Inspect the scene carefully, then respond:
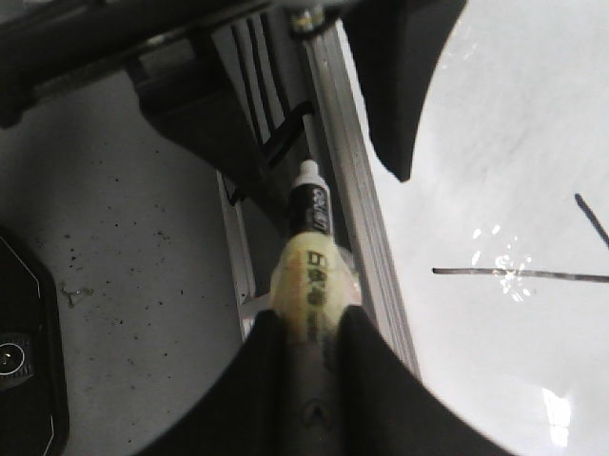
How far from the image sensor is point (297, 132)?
1.533ft

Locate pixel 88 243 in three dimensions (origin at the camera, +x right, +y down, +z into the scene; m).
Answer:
(-0.469, 0.055, 0.999)

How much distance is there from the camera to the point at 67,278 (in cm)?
96.1

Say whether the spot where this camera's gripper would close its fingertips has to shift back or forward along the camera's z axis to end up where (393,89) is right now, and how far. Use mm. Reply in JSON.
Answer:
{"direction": "forward", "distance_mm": 19}

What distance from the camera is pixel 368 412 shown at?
71 millimetres

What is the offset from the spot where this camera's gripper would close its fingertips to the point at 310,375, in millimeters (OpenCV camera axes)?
(0, 0, -23)

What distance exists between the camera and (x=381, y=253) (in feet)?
0.909

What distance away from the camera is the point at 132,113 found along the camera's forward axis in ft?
3.711

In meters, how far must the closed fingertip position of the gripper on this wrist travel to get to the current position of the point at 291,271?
0.019

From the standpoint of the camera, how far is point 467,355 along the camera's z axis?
0.249 m

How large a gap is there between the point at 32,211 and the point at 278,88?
2.480 ft

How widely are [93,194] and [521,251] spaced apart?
990 millimetres

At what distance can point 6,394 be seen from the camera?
734 mm

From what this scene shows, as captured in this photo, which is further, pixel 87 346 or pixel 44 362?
pixel 87 346

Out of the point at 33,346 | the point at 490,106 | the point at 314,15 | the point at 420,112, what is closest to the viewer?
the point at 314,15

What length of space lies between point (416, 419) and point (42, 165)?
112.7cm

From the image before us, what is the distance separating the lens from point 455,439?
63mm

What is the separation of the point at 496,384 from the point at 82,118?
3.591 ft

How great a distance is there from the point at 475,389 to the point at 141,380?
2.843ft

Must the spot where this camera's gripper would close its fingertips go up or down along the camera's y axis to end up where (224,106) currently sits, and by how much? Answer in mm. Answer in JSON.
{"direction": "up", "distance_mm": 60}

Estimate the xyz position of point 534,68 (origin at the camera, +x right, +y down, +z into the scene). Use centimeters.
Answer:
(11.9, -7.9, 24.8)

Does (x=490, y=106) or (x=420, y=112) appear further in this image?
(x=490, y=106)

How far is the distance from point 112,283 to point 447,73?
903mm

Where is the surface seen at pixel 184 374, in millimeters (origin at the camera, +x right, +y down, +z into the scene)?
(-263, 333, 993)

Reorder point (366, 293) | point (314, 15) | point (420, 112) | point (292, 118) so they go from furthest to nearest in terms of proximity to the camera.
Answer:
point (292, 118)
point (366, 293)
point (420, 112)
point (314, 15)

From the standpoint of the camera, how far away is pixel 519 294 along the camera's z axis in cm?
24.1

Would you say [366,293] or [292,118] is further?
[292,118]
